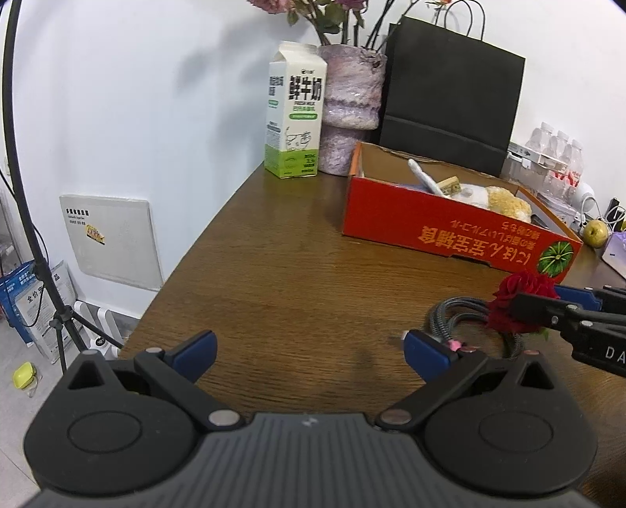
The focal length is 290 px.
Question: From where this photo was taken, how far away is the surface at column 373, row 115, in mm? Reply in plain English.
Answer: In camera coordinates, the surface at column 373, row 115 has a depth of 457 mm.

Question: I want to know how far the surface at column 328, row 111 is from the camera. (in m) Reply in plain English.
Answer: The surface at column 328, row 111 sits 0.446 m from the camera.

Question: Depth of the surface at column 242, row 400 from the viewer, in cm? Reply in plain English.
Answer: The camera sees the surface at column 242, row 400 at a depth of 15.1 cm.

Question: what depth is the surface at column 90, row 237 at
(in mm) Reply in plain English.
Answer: From where the picture was taken, the surface at column 90, row 237 is about 775 mm away.

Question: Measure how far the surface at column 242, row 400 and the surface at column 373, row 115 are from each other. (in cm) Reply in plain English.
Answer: The distance from the surface at column 242, row 400 to the surface at column 373, row 115 is 46.7 cm.

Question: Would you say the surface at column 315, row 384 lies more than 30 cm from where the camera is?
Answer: No

